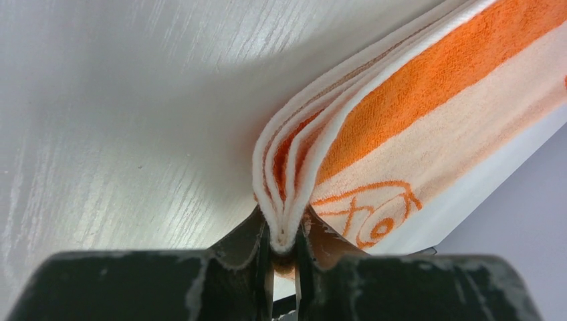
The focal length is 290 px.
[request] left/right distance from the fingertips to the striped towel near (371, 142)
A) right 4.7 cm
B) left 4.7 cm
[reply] A) right 4.7 cm
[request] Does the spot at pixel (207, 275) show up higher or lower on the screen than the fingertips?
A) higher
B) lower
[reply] B) lower
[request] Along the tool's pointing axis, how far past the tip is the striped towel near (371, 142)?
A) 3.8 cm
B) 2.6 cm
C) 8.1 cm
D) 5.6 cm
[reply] B) 2.6 cm
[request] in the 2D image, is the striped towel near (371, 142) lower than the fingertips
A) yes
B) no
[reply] B) no
